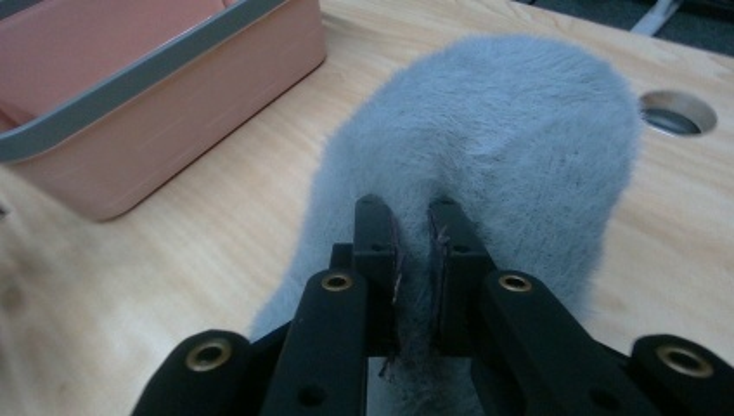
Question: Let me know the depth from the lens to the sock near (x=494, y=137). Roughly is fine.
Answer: 107 mm.

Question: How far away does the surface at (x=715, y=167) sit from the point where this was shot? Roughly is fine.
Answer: 240 mm.

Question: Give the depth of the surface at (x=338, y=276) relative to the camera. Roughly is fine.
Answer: 72 mm.

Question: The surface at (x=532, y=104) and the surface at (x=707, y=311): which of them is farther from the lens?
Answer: The surface at (x=707, y=311).

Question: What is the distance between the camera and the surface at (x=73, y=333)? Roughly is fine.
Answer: 221 mm.

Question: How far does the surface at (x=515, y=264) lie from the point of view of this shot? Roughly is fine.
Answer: 98 mm.

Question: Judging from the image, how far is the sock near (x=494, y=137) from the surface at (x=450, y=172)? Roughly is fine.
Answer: 18 mm.

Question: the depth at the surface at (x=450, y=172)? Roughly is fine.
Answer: 103 mm.

